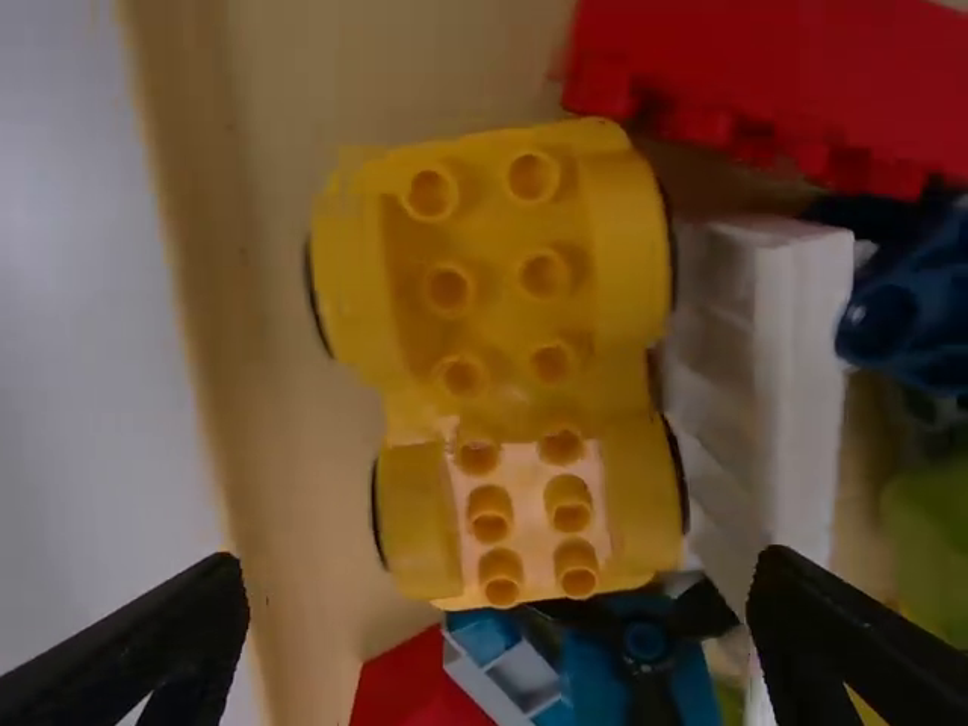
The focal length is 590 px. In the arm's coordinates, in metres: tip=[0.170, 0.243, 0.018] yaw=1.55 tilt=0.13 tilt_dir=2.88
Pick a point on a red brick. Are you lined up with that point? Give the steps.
Red brick: pixel (758, 77)
Where the gripper would land: (496, 521)
Offset right in the picture ≈ 0.039 m
Offset up in the picture ≈ 0.076 m
Picture right, in the arm's axes = (cos(yaw), sin(yaw)) = (cos(1.55), sin(1.55)) = (0.021, 1.000)
Picture up, in the arm's axes = (-sin(yaw), cos(yaw)) = (-1.000, 0.021)
Move = offset right × picture right + offset up × picture up = 0.039 × (0.021, 1.000) + 0.076 × (-1.000, 0.021) = (-0.075, 0.041) m
New position = tip + move = (0.170, 0.243) + (-0.075, 0.041) = (0.095, 0.284) m
Length of the move = √((-0.075)² + 0.041²) = 0.085 m
Lined up (within 0.02 m)? 0.085 ≥ 0.02, so no
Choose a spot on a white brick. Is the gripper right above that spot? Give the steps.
White brick: pixel (781, 363)
Where the gripper would land: (496, 521)
Offset right in the picture ≈ 0.045 m
Offset up in the picture ≈ 0.033 m
Picture right, in the arm's axes = (cos(yaw), sin(yaw)) = (cos(1.55), sin(1.55)) = (0.021, 1.000)
Picture up, in the arm's axes = (-sin(yaw), cos(yaw)) = (-1.000, 0.021)
Move = offset right × picture right + offset up × picture up = 0.045 × (0.021, 1.000) + 0.033 × (-1.000, 0.021) = (-0.032, 0.046) m
New position = tip + move = (0.170, 0.243) + (-0.032, 0.046) = (0.138, 0.289) m
Length of the move = √((-0.032)² + 0.046²) = 0.056 m
Lined up (within 0.02 m)? 0.056 ≥ 0.02, so no
